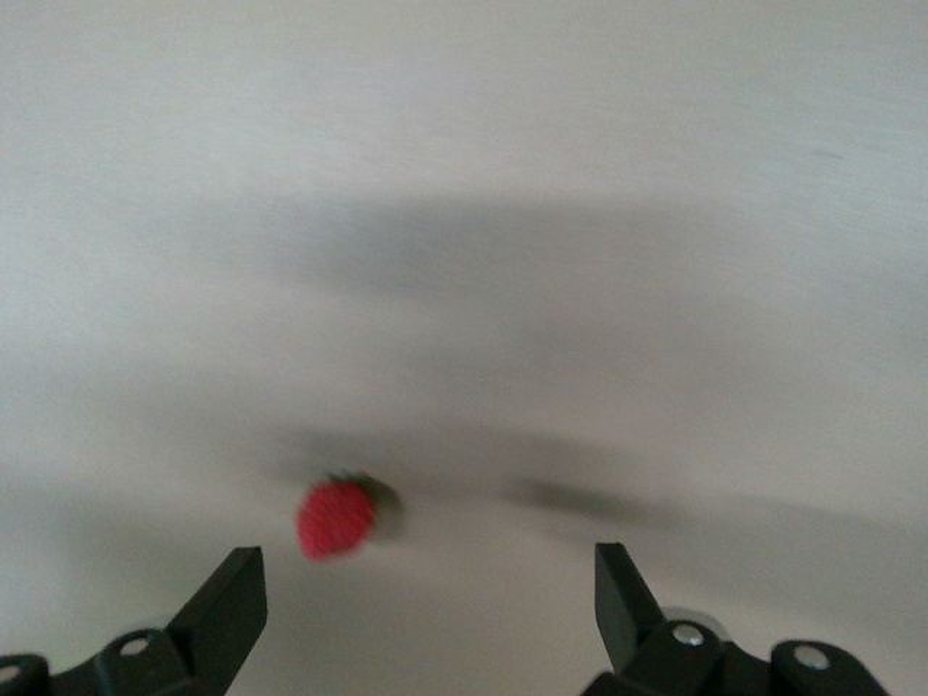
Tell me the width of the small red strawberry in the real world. About 3.2 centimeters across.
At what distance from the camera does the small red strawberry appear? Estimated at 22.6 centimeters.
